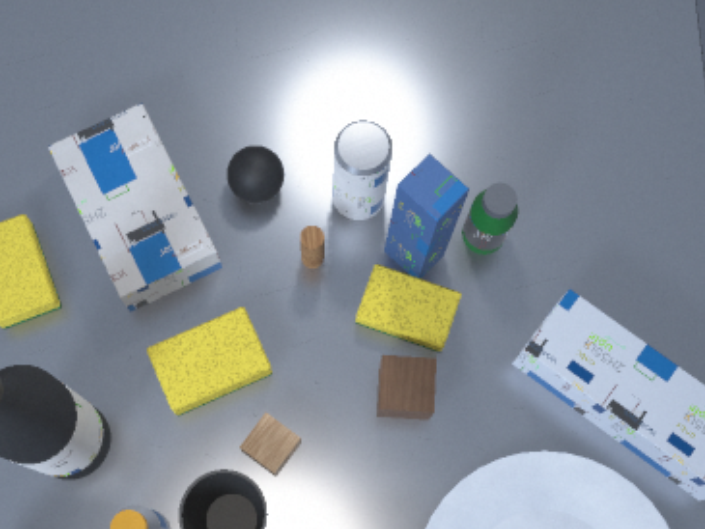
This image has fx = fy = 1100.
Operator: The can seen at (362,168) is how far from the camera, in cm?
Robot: 97.7
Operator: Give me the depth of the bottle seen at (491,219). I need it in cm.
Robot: 101.6
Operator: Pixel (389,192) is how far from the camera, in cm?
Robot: 111.4
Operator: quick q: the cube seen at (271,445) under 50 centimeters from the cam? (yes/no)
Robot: no
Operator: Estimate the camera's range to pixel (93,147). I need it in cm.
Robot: 105.6
